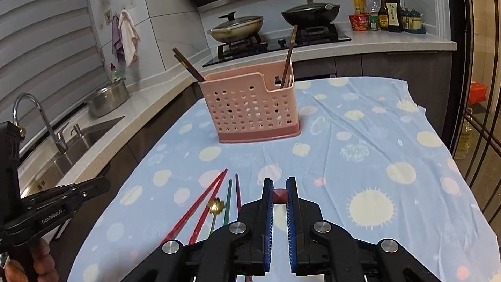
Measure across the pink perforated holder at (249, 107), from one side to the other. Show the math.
Actual size ≈ 15.8 cm
Edge pixels: (244, 67), (255, 141)
Size in pixels = √((255 - 244)² + (141 - 67)²) = 75 px
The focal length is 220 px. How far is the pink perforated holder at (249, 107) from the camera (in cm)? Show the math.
Depth = focal length · actual size / size in pixels = 220 · 15.8 / 75 = 46.3 cm
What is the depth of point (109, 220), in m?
0.305
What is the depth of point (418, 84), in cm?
88.1
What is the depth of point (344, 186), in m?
0.305
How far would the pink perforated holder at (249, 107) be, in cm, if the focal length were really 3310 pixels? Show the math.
Depth = focal length · actual size / size in pixels = 3310 · 15.8 / 75 = 697.3 cm
